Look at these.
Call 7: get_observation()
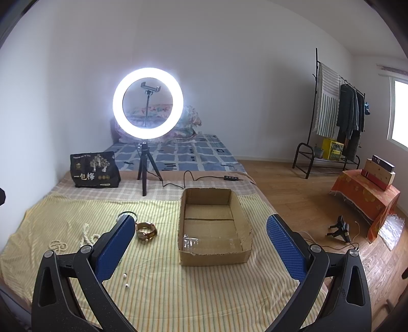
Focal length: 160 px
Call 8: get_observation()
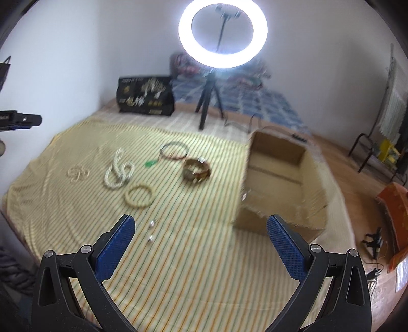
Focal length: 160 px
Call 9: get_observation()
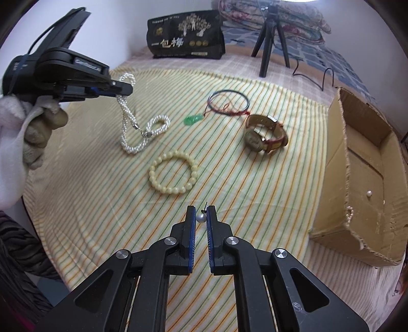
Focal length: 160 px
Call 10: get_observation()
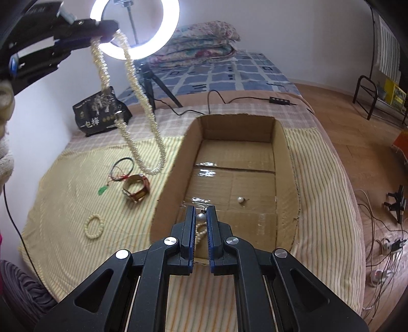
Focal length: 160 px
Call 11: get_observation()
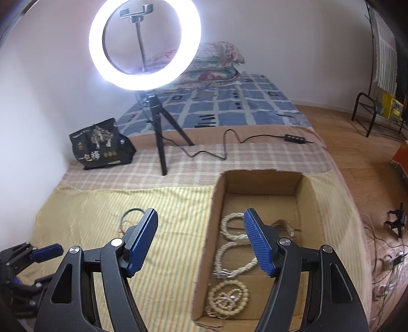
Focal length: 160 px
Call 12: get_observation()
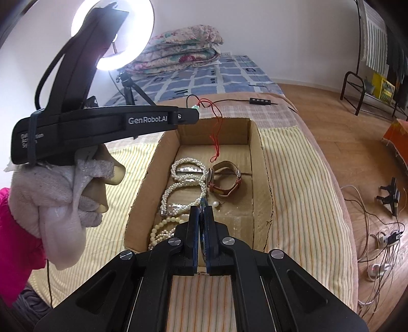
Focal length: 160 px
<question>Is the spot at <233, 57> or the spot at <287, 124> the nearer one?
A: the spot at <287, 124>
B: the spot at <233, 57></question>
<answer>A</answer>
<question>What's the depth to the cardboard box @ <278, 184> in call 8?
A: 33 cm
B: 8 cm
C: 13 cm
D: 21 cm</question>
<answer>A</answer>
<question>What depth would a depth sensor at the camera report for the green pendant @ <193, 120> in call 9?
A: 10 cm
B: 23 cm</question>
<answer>B</answer>
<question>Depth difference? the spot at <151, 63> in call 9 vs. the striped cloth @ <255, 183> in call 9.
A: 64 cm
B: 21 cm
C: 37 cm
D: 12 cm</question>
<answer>B</answer>
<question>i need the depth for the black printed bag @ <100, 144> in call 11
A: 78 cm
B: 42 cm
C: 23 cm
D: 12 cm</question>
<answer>B</answer>
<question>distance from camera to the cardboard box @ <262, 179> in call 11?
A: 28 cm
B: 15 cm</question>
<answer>A</answer>
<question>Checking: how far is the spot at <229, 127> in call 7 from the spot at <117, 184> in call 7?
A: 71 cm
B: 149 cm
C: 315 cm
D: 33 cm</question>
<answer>B</answer>
